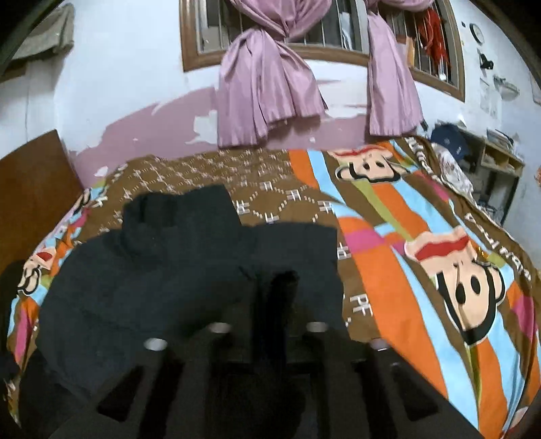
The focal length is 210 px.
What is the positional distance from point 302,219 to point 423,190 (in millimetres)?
517

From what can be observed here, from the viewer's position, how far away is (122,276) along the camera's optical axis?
0.241m

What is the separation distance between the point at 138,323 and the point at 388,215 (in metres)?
0.587

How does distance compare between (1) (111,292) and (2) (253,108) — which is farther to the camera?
(2) (253,108)

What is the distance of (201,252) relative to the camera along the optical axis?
30.0cm

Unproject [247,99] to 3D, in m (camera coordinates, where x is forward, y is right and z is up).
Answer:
(0.730, -0.081, 0.565)

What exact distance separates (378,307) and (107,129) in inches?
51.82

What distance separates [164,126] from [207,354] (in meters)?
1.073

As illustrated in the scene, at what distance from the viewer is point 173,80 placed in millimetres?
690

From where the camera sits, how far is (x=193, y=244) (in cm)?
31.6

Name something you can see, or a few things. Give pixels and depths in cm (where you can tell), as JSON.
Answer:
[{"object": "cartoon-print bedspread", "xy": [422, 236], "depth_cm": 40.9}, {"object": "barred window", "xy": [338, 30]}]

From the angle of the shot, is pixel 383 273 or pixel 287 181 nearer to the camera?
pixel 383 273

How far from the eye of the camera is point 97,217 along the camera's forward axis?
20.40 inches

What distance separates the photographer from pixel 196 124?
845 millimetres

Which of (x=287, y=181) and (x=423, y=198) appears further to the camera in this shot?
(x=423, y=198)

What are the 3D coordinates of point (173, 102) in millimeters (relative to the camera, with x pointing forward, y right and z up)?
(761, -440, 628)

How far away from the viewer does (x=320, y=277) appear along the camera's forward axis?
0.230 m

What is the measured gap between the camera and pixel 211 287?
0.236 m
